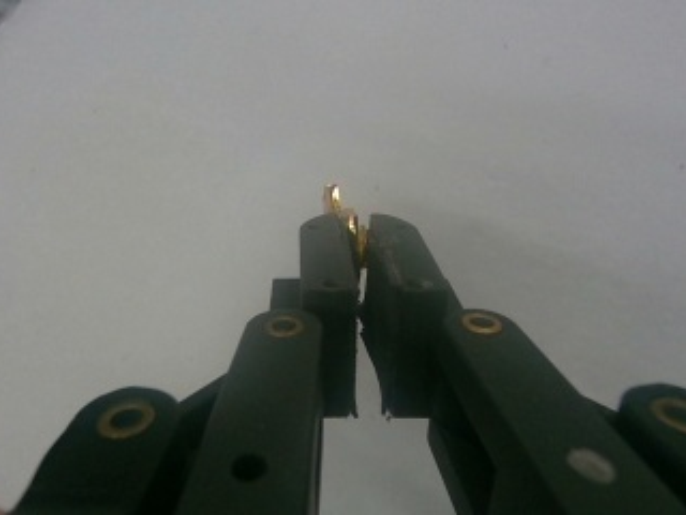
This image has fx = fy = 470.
between the spot at pixel (x=136, y=153) and the spot at pixel (x=136, y=303) which is further from camera
Options: the spot at pixel (x=136, y=303) | the spot at pixel (x=136, y=153)
Answer: the spot at pixel (x=136, y=153)
between the spot at pixel (x=63, y=329) and the spot at pixel (x=380, y=299) which is further from camera
Options: the spot at pixel (x=380, y=299) | the spot at pixel (x=63, y=329)
Answer: the spot at pixel (x=63, y=329)
between the spot at pixel (x=395, y=241) and the spot at pixel (x=552, y=177) which is further from camera
Options: the spot at pixel (x=552, y=177) | the spot at pixel (x=395, y=241)
Answer: the spot at pixel (x=552, y=177)
Tell me the distance from the viewpoint to the spot at pixel (x=219, y=172).
Options: 13.4cm | 19.3cm
Answer: 19.3cm
how far is it the spot at pixel (x=395, y=241) to the spot at pixel (x=380, y=299)
(Unit: centimeters)
Answer: 1.4cm
